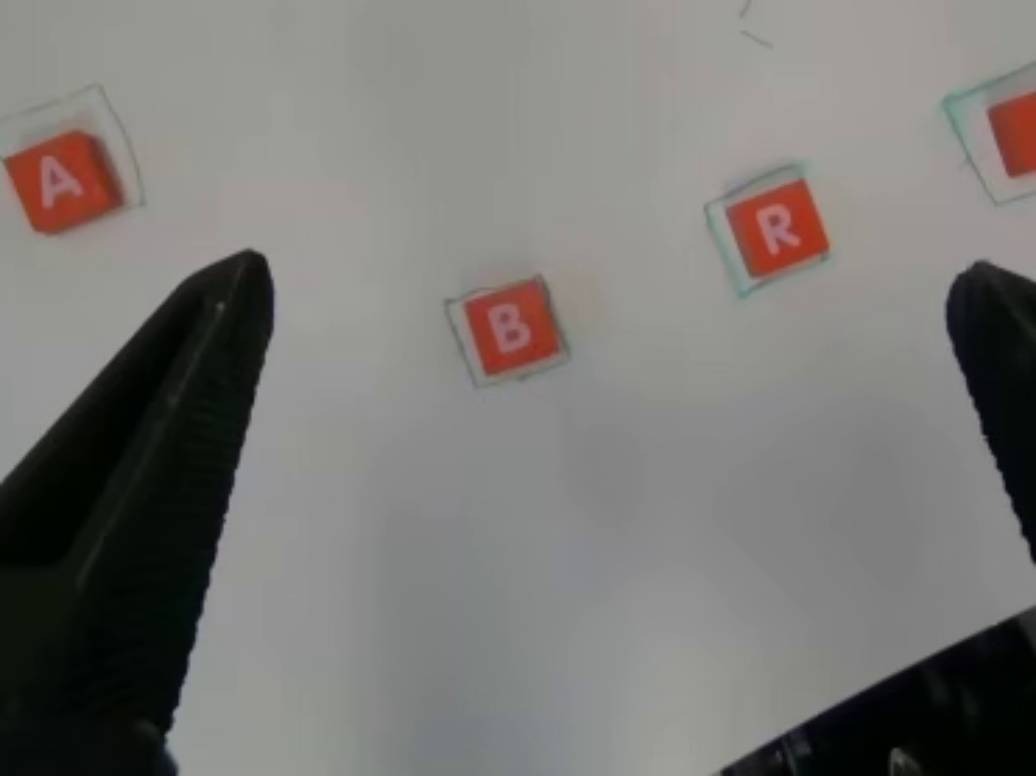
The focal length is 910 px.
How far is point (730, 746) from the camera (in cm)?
36.1
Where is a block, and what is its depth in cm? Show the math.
Position in the image: (62, 174)
Opposite edges: (20, 200), (110, 162)
Span in the image = √((110 - 20)² + (200 - 162)²) = 98 px
True span ≈ 3.4 cm
Distance = focal length · true span / span in the image = 910 · 3.4 / 98 = 31.6 cm
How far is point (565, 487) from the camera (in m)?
0.356
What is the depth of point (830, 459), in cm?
36.2
